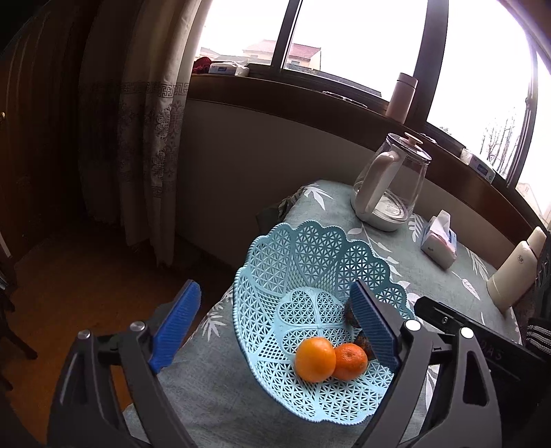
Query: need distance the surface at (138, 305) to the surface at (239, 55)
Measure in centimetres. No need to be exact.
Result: Around 120 cm.
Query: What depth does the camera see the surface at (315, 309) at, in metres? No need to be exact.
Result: Around 0.23 m.
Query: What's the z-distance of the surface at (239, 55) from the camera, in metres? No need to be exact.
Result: Around 0.65 m.
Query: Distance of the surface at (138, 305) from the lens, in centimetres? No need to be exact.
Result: Around 82 cm.
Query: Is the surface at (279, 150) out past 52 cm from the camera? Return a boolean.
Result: True
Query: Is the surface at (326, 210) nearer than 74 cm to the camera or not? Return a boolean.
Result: True
